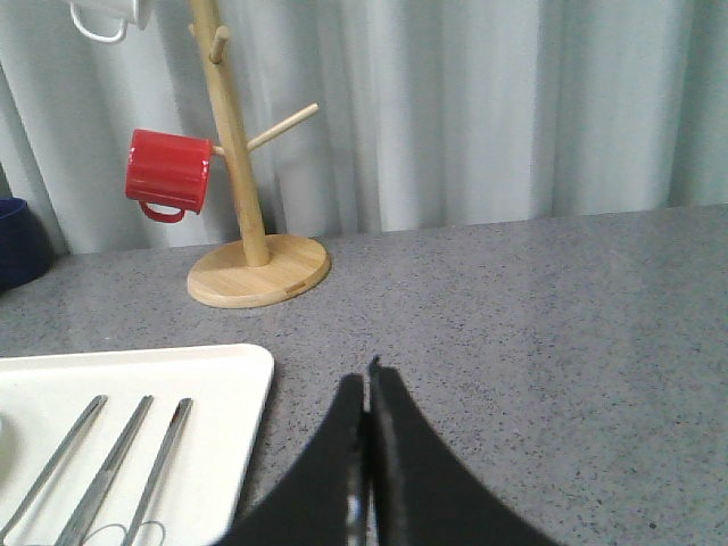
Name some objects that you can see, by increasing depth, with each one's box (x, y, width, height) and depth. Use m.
- white tray: [0, 345, 273, 201], 0.335 m
- red mug: [125, 129, 88, 94], 0.488 m
- wooden mug rack: [188, 0, 143, 308], 0.580 m

